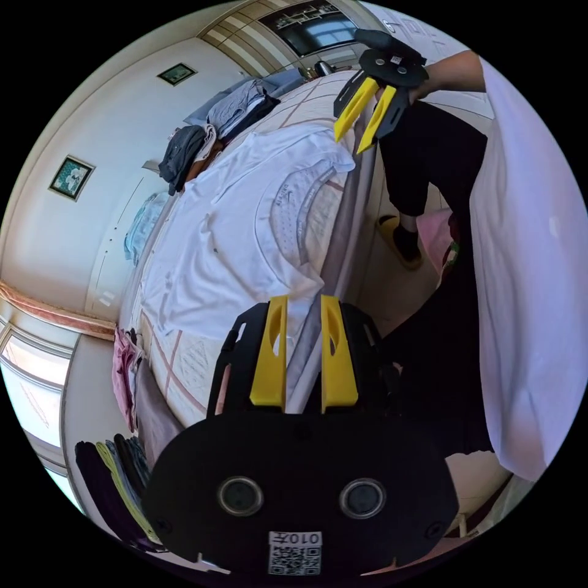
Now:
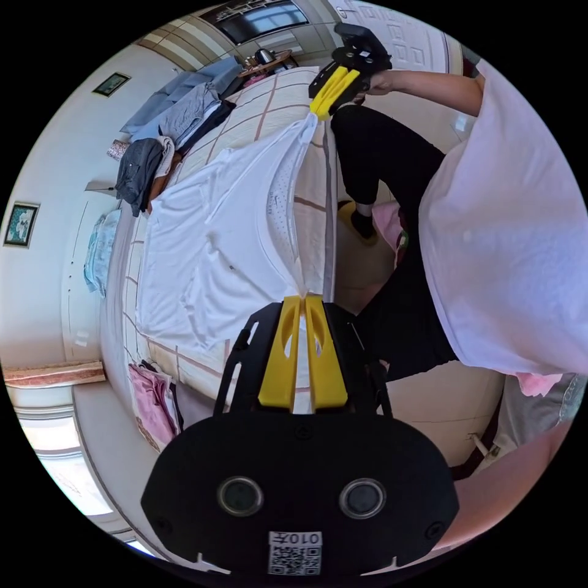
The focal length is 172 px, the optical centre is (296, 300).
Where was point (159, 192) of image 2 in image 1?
[195, 176]
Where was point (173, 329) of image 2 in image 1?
[155, 304]
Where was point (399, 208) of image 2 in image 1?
[450, 216]
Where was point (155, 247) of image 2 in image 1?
[175, 225]
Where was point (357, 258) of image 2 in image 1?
[393, 283]
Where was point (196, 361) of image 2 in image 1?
[159, 343]
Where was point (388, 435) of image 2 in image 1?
on the gripper
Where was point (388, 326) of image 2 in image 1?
[403, 378]
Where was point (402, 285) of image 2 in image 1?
[443, 314]
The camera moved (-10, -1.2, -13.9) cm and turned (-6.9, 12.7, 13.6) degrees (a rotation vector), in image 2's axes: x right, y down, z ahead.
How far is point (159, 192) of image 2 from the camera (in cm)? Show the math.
Match in image 1: (195, 176)
Lens distortion: too large to triangulate
Estimated depth ≈ 56.0 cm
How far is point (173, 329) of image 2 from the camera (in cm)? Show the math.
Match in image 1: (155, 304)
Lens distortion: too large to triangulate
Estimated depth ≈ 46.1 cm
